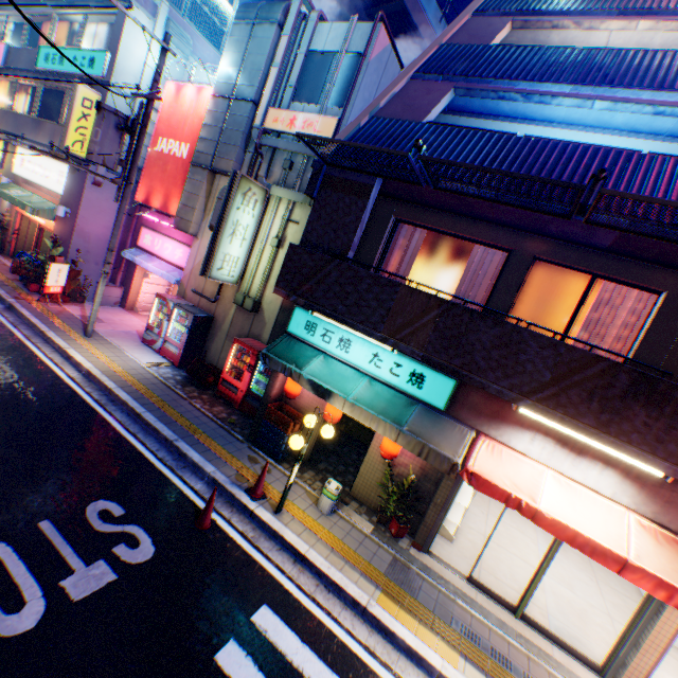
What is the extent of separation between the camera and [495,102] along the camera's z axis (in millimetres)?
8344

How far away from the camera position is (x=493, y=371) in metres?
5.79

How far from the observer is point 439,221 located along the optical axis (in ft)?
24.8

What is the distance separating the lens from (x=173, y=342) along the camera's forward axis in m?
12.4

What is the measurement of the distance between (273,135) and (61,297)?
10.8 meters

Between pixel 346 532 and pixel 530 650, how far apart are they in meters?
3.88

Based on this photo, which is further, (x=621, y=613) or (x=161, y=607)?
(x=621, y=613)

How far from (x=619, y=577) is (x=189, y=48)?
80.3ft

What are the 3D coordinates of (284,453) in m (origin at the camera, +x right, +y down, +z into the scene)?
(-1.47, 3.10, 9.14)

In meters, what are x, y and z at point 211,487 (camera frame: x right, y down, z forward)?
(-2.81, 3.28, 7.46)

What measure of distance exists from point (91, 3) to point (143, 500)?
19.2 m

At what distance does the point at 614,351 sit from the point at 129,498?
9.58 m

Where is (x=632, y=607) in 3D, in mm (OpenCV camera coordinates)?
(7615, 6956, 8781)

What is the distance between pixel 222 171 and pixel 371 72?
584 centimetres

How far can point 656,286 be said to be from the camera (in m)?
5.88

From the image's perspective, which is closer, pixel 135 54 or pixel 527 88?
pixel 527 88

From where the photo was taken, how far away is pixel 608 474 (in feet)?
19.4

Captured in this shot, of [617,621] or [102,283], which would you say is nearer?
[617,621]

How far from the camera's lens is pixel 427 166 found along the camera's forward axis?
554 centimetres

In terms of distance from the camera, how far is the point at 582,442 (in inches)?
240

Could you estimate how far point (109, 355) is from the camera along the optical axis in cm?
1117

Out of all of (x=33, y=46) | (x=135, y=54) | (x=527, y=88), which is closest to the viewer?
(x=527, y=88)

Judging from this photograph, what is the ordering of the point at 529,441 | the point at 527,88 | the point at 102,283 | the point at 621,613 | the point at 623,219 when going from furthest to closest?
the point at 102,283, the point at 621,613, the point at 527,88, the point at 529,441, the point at 623,219
